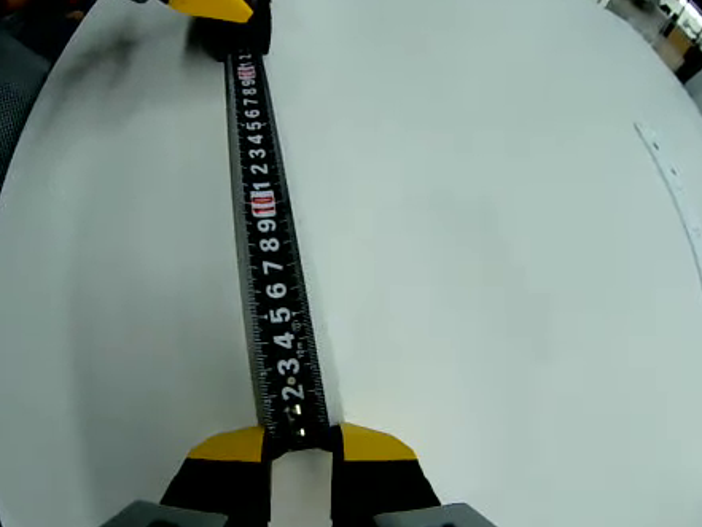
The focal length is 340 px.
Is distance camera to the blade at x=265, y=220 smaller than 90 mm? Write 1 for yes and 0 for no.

0

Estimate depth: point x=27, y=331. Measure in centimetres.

Close to 11.6 cm.

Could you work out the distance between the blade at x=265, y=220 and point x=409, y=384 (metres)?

It's about 0.092 m.

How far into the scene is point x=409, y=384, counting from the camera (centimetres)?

13.7 cm.

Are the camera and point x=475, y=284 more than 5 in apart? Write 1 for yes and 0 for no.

1

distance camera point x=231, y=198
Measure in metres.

0.154 m or so.

